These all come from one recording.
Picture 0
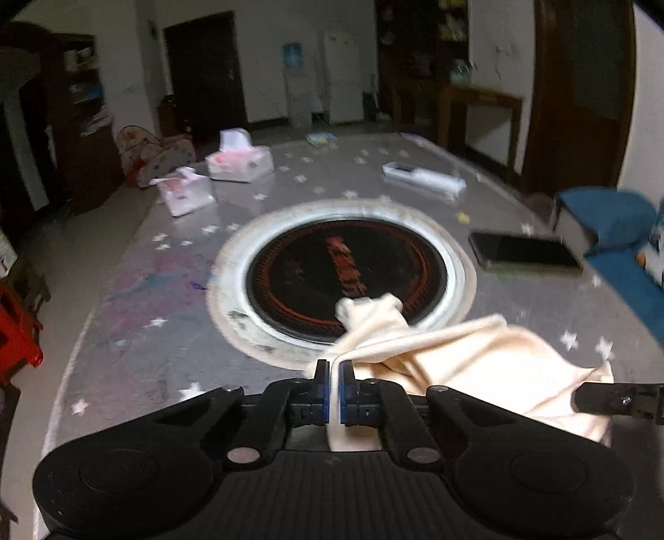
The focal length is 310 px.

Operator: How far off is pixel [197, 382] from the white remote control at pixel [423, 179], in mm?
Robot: 479 mm.
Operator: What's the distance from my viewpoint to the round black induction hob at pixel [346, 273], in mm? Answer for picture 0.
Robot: 348 mm.
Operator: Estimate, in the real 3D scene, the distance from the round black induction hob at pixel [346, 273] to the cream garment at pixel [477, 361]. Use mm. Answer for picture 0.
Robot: 198 mm.
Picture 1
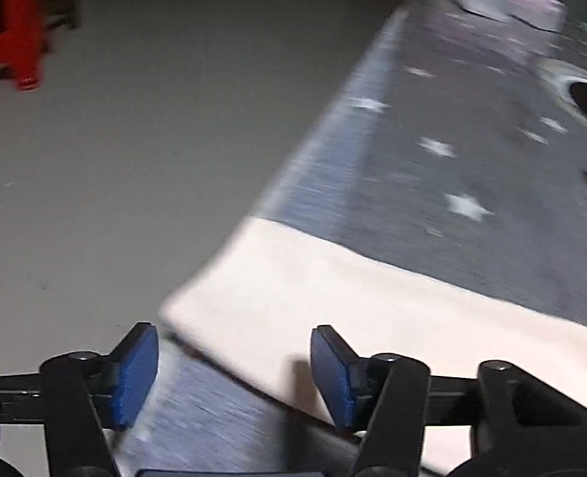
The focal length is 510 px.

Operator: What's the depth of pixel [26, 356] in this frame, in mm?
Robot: 854 mm.
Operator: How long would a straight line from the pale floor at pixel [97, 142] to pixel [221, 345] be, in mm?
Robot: 1380 mm.
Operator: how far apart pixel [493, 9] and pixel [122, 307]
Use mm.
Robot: 903 mm.
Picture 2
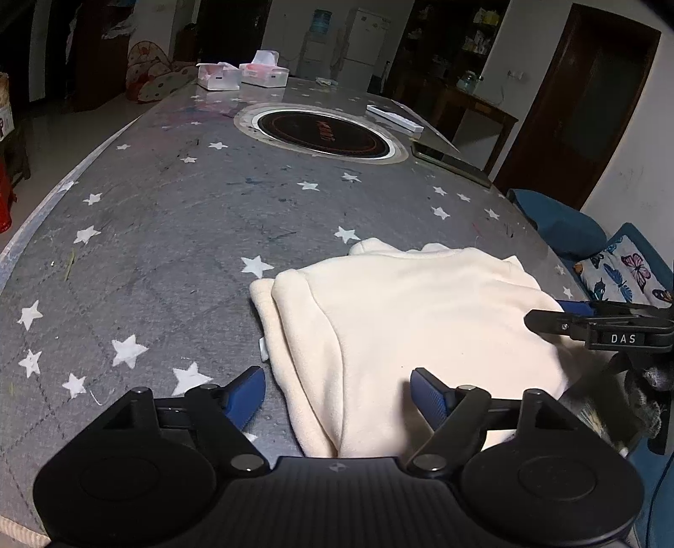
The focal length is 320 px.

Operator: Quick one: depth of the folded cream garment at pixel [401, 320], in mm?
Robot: 188 mm.
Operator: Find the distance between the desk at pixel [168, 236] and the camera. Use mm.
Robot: 222 mm.
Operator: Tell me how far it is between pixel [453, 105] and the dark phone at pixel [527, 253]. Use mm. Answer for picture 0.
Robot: 2814 mm.
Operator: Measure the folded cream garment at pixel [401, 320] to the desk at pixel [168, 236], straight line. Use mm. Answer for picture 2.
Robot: 188 mm.
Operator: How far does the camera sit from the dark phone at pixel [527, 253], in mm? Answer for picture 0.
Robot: 339 mm.
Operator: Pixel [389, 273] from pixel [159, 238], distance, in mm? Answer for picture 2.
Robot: 181 mm.
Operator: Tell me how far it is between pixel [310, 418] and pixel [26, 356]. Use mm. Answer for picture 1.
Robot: 870 mm.
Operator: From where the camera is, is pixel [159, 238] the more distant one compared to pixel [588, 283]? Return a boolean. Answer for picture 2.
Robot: False
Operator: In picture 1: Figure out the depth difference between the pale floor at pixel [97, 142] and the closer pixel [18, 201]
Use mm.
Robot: 249 mm.
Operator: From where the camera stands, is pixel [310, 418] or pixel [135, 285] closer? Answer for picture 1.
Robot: Pixel [310, 418].
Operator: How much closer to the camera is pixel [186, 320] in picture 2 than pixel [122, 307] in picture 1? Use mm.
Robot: 821 mm.
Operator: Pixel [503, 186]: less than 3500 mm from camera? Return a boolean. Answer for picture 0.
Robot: True
